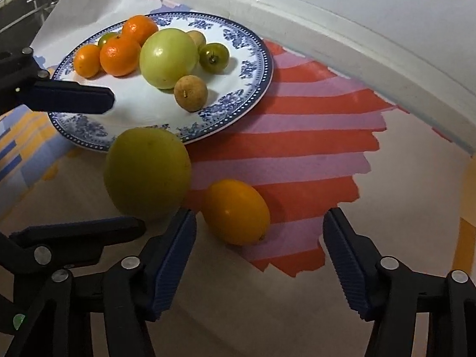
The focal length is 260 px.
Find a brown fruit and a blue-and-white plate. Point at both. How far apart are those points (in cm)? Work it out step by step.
Brown fruit: pixel (189, 89), depth ≈ 17.8 cm
Blue-and-white plate: pixel (235, 89), depth ≈ 20.5 cm
Offset in the image plane ≈ 3.2 cm
Depth offset = 20.5 - 17.8 = 2.7 cm
Total distance = √(offset in the image plane² + depth offset²) = √(3.2² + 2.7²) = 4.2 cm
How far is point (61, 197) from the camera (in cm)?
13.2
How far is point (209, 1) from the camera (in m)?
0.279
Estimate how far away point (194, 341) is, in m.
0.098
